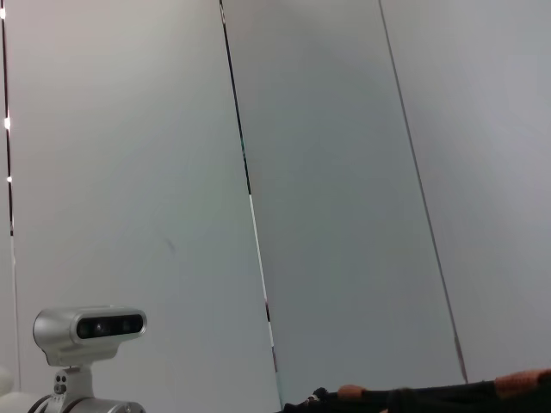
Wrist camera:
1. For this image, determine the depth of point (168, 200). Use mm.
About 970mm.
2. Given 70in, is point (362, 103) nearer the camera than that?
Yes.
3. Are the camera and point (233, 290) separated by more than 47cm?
Yes.
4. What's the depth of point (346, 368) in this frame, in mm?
About 830mm.
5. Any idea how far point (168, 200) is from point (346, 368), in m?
About 0.436m.
